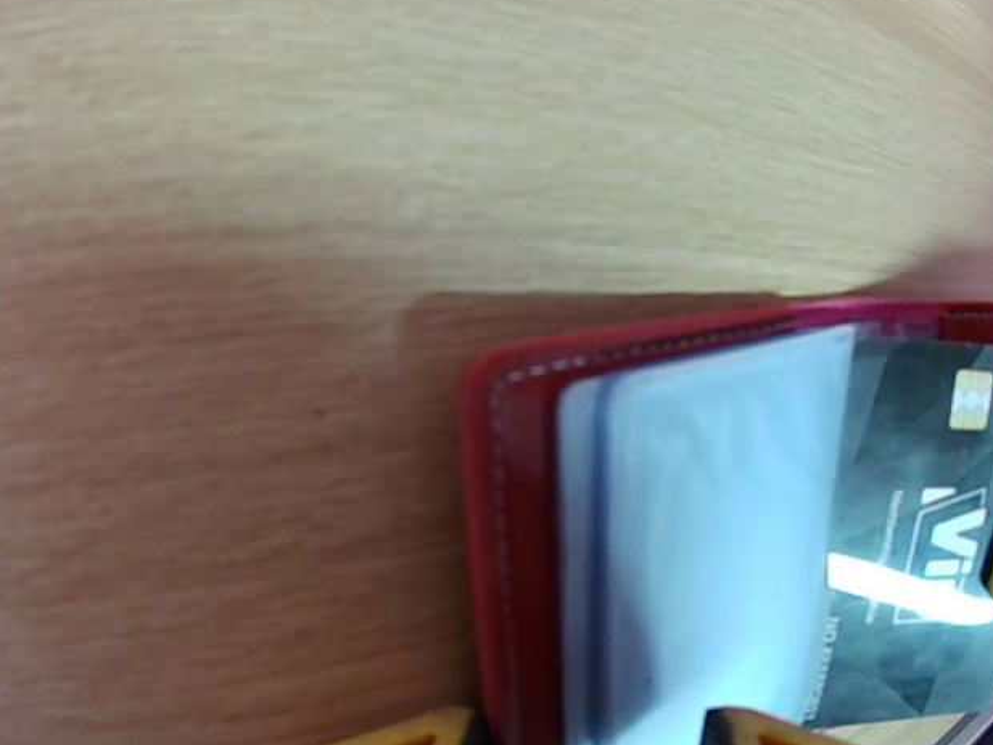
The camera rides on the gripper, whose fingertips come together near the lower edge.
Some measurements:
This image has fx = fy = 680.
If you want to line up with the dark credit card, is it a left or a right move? right
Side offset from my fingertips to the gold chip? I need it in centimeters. right: 6.9
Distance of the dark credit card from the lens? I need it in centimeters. 11.5
